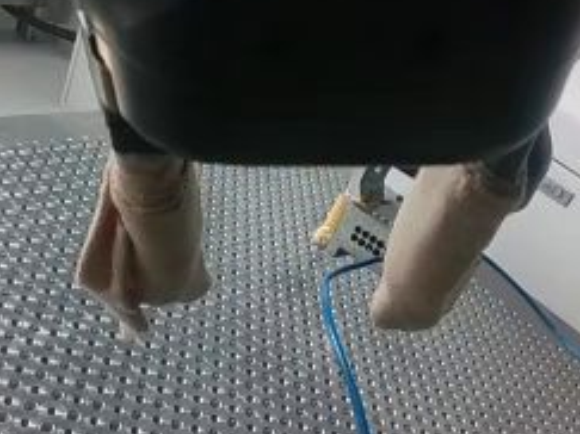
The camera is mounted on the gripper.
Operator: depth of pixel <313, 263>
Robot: 29.8 in.
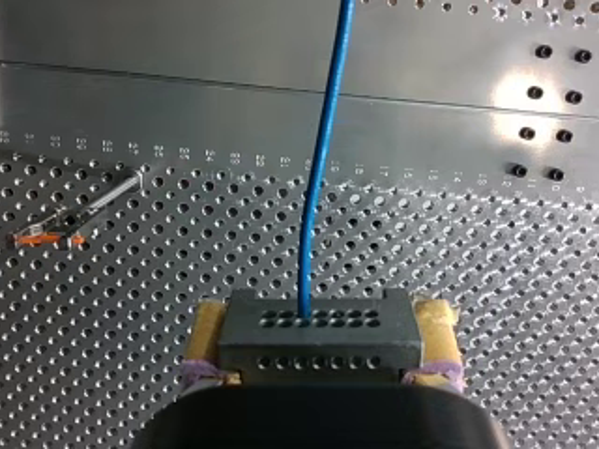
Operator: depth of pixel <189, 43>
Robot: 16.9 in.
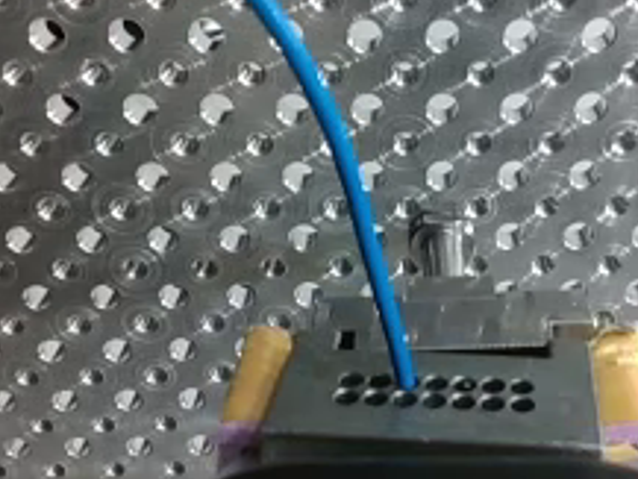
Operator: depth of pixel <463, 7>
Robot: 8.6 in.
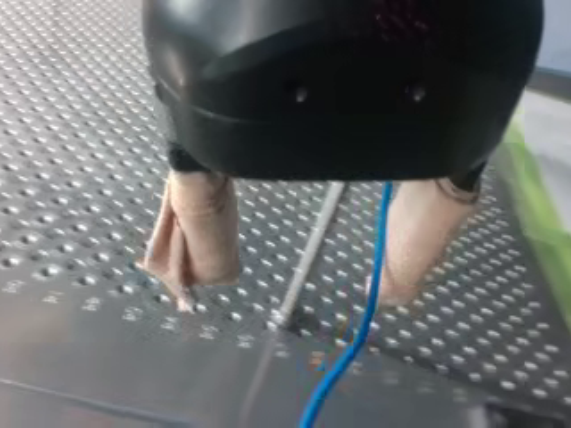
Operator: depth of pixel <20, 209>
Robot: 12.5 in.
